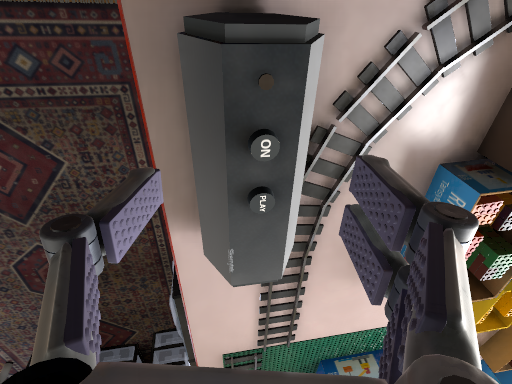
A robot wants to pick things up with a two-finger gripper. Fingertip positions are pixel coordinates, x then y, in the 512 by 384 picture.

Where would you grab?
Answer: [[232, 157], [294, 129]]

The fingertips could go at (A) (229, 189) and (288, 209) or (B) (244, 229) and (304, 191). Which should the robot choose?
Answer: A

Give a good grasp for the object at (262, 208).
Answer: [[231, 218], [292, 177]]

